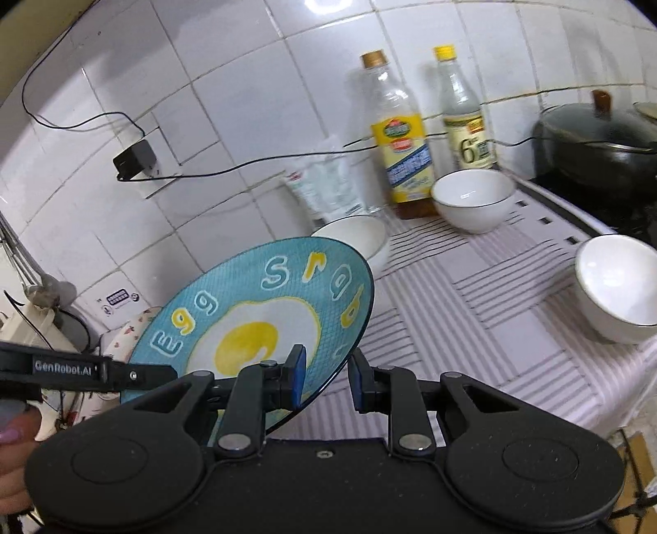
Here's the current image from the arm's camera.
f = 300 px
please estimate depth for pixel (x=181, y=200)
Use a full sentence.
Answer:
The distance from the camera to pixel (x=181, y=200) is 45.9 cm.
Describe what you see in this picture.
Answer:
A black gripper is in front of a teal plate with a fried egg design, on a kitchen counter with white bowls, two bottles and a lidded pot against a white tiled wall.
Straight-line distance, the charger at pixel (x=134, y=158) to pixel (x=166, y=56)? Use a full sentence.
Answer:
The estimated distance from pixel (x=166, y=56) to the charger at pixel (x=134, y=158) is 17.0 cm.
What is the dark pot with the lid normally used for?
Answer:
It is used for cooking food on a stove.
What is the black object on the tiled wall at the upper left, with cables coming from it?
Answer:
A plug in a wall socket
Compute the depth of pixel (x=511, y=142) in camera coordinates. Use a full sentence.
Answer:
Along the camera's viewing axis, pixel (x=511, y=142) is 47.8 cm out.
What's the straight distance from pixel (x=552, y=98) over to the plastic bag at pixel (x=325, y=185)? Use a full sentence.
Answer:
Measured in 3D, the distance from pixel (x=552, y=98) to the plastic bag at pixel (x=325, y=185) is 54.9 cm.
